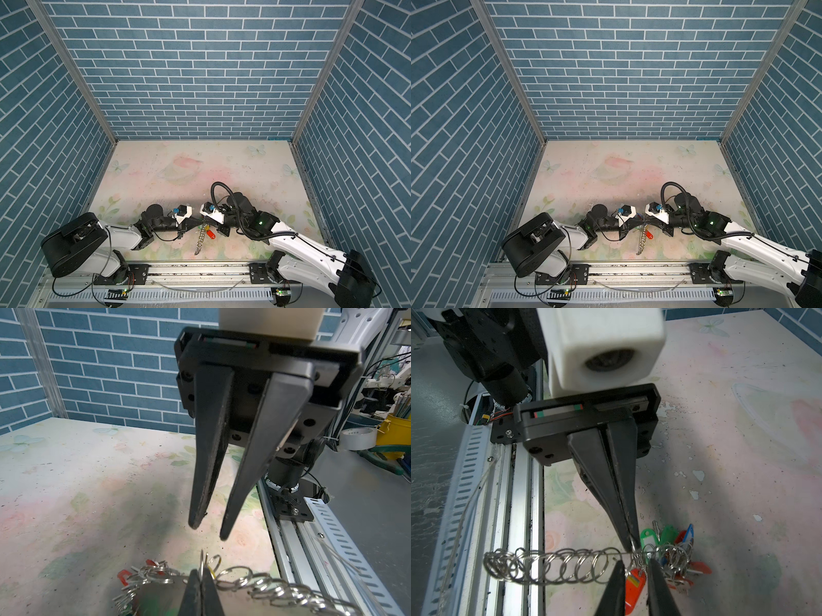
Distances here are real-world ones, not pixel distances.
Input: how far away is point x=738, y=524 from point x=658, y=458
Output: 5.9 in
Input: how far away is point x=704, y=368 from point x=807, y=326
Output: 14.6 in
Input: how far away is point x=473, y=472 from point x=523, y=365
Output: 8.6 in
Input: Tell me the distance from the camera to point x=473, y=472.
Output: 12.0 in
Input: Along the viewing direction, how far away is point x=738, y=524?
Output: 9.1 in
